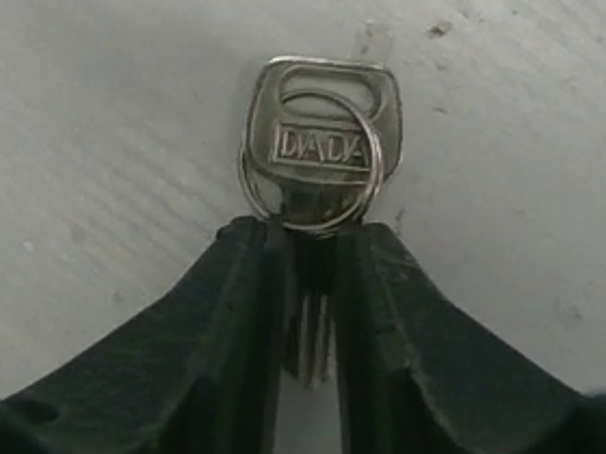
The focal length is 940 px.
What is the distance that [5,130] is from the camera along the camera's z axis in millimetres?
155

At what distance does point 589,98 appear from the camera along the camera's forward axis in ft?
0.479

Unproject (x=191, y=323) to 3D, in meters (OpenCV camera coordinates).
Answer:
(-0.011, 0.010, 0.100)

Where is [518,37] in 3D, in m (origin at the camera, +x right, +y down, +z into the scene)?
(0.034, -0.030, 0.145)

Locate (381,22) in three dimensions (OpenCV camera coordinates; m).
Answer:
(0.013, -0.033, 0.147)

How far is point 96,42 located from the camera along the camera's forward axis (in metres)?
0.151

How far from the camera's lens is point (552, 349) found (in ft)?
0.503

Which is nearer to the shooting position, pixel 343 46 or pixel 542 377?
pixel 542 377

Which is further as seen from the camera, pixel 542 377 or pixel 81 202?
pixel 81 202

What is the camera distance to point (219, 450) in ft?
0.242

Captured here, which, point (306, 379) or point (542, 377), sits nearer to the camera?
point (542, 377)

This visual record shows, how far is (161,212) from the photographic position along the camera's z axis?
0.155 m

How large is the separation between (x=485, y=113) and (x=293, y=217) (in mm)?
35

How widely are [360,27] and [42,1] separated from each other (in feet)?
0.170

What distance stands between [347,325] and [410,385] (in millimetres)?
44

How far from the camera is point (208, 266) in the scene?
0.392 ft

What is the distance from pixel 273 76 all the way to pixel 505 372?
0.076 meters

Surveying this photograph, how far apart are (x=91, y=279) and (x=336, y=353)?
0.138ft

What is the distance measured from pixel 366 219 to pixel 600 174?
0.124ft

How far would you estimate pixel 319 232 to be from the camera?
15.3 centimetres

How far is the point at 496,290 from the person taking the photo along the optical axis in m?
0.152
